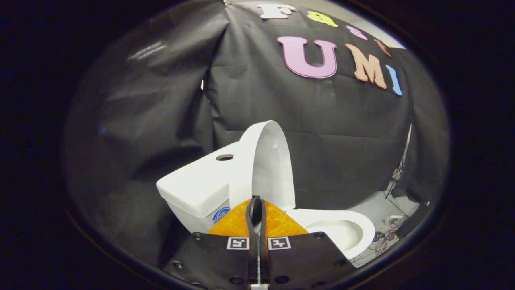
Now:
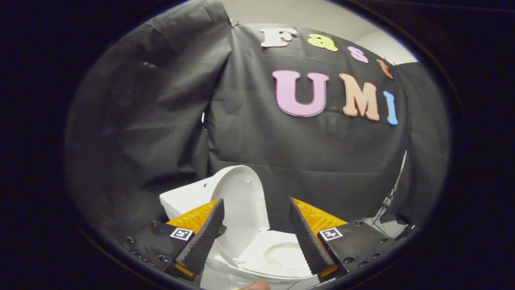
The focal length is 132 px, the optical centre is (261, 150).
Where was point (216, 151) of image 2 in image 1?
[221, 119]
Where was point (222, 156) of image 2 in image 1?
[229, 125]
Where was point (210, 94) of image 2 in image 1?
[209, 61]
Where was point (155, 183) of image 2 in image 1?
[149, 165]
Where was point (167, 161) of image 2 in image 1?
[163, 134]
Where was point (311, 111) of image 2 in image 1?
[324, 73]
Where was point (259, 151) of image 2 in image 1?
[271, 116]
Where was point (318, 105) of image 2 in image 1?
[330, 67]
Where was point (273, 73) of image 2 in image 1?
[278, 39]
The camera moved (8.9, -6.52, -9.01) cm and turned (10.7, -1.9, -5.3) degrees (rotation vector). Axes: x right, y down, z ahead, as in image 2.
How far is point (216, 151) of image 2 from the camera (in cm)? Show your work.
In image 1: (221, 119)
Lens distortion: too large to triangulate
Depth by eye ≈ 67.8 cm
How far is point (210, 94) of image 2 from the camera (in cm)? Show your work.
In image 1: (209, 61)
Lens distortion: too large to triangulate
Depth by eye ≈ 61.4 cm
